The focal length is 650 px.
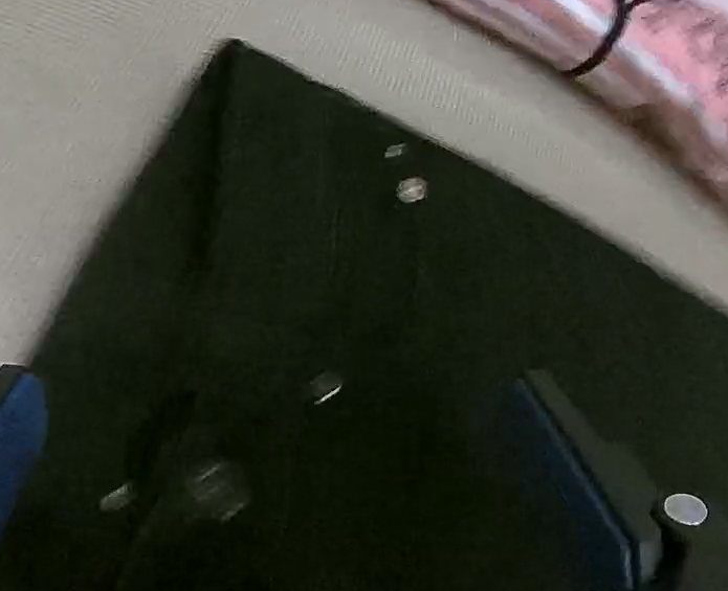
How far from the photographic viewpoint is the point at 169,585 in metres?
0.172

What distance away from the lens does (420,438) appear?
0.754 feet

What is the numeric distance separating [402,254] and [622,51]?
0.598 ft

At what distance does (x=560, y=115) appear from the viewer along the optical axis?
34.1 centimetres

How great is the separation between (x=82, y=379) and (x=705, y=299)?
1.108 feet

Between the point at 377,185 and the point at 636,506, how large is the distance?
0.649 feet

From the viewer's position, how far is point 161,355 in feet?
0.646

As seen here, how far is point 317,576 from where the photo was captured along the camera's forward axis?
0.194 m

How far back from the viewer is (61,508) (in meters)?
0.165

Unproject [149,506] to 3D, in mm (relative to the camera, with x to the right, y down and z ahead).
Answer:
(-61, 64, 178)

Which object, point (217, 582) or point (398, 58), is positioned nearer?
point (217, 582)

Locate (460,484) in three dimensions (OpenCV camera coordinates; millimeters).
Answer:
(37, 70, 231)

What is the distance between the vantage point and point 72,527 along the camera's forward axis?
0.165 meters

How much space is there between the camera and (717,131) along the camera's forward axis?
0.341 meters

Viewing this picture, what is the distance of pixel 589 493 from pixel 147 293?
0.517ft

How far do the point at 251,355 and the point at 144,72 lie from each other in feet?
0.388

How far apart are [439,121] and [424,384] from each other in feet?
0.411

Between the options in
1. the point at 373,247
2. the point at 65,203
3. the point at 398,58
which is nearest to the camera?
the point at 65,203

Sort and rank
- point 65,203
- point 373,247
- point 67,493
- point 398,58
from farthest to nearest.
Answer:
point 398,58
point 373,247
point 65,203
point 67,493

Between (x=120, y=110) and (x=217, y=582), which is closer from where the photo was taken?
(x=217, y=582)

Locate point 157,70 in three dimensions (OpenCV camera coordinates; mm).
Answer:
(-80, -87, 233)

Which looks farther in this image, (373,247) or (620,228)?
(620,228)

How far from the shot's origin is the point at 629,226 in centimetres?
33.7
